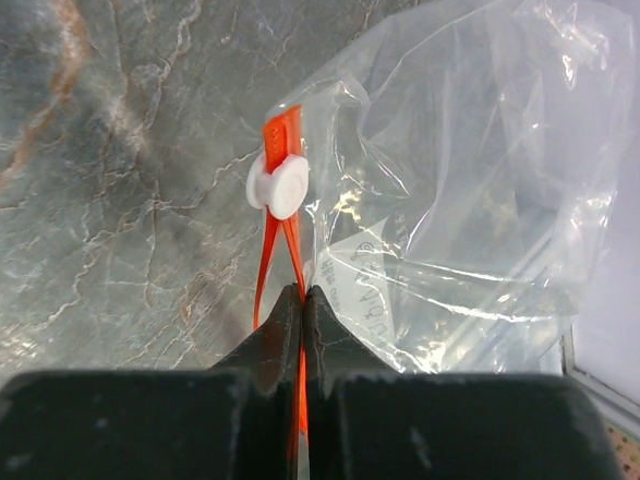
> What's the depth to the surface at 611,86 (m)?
~0.273 m
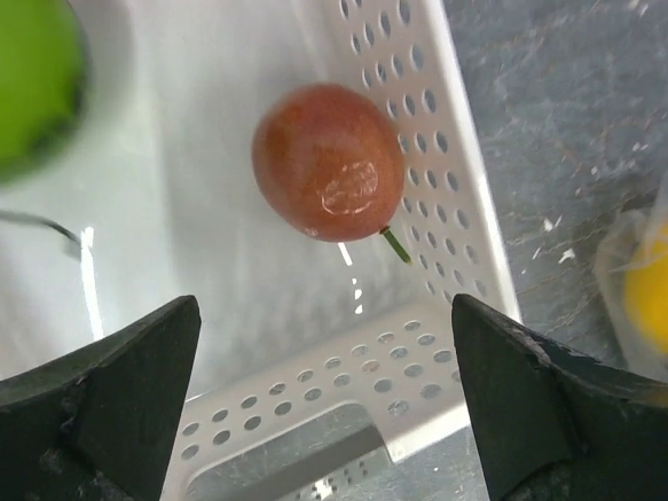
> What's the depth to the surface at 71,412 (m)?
~0.075 m
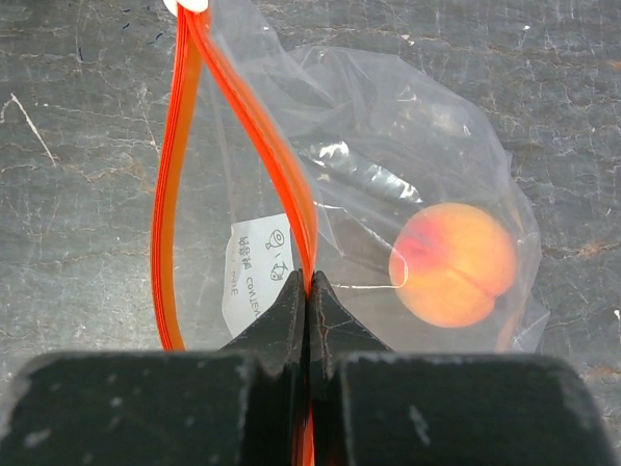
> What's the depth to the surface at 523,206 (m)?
~0.335 m
